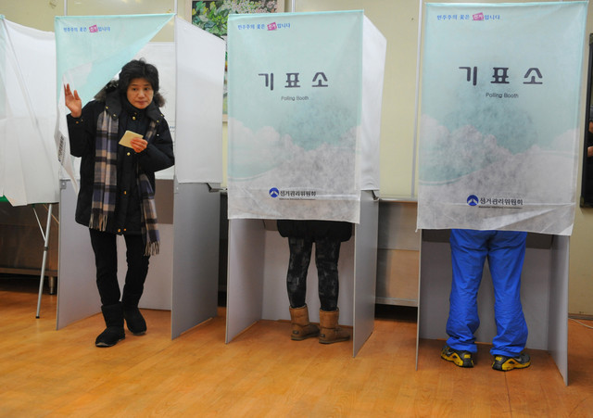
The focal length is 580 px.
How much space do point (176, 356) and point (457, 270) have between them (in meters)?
1.43

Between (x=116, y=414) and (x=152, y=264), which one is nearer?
(x=116, y=414)

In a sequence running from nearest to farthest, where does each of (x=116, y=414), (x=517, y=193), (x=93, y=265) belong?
(x=116, y=414) < (x=517, y=193) < (x=93, y=265)

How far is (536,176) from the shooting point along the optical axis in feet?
8.39

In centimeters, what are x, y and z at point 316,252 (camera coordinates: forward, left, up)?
(314, -11, -23)

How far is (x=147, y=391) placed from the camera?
2.36 m

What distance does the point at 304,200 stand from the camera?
113 inches

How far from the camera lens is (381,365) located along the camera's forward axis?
2777 mm

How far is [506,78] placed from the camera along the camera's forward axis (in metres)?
2.53

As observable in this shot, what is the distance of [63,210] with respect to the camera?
3289mm

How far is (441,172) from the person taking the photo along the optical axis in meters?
2.61

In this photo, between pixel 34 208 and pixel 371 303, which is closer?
pixel 371 303

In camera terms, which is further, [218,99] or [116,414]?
[218,99]

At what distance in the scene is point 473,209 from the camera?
2.61 metres

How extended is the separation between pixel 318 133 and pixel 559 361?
1562mm

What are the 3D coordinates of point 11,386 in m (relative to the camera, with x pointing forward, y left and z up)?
(2.38, 1.16, -0.73)

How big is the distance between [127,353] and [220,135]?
1370 millimetres

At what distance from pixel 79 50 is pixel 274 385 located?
195cm

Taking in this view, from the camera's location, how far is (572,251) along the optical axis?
388cm

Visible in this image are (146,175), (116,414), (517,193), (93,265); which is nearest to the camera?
(116,414)

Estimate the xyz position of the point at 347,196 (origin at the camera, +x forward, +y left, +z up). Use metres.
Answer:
(2.82, -0.25, 0.06)

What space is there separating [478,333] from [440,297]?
10.9 inches

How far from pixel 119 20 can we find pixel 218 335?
1744mm
